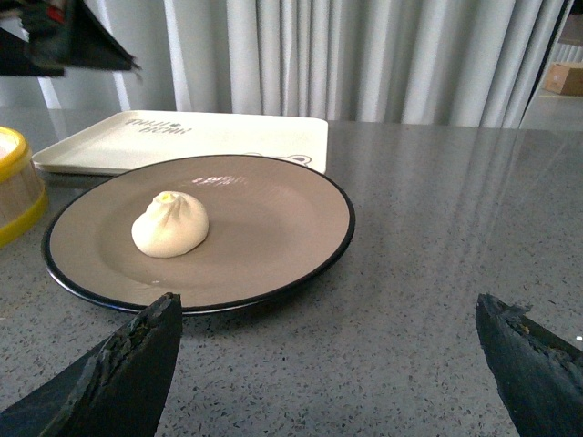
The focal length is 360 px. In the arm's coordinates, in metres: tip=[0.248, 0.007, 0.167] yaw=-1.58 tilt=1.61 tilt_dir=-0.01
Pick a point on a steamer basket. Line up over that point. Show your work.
Steamer basket: pixel (23, 195)
Spot straight below the gripper: below the image
Offset right in the image ≈ -0.260 m
Offset up in the image ≈ 0.229 m
Image right, in the arm's axes = (cos(yaw), sin(yaw)) = (cos(-1.58), sin(-1.58)) = (-0.009, -1.000)
Image up, in the arm's axes = (-sin(yaw), cos(yaw)) = (1.000, -0.009)
Move = offset right × image right + offset up × image up = -0.260 × (-0.009, -1.000) + 0.229 × (1.000, -0.009) = (0.231, 0.258) m
Target = tip + move = (0.248, 0.007) + (0.231, 0.258) = (0.479, 0.265) m
Distance to move = √(0.231² + 0.258²) = 0.346 m
Lined up before the move (within 0.02 m)? 0.346 ≥ 0.02, so no
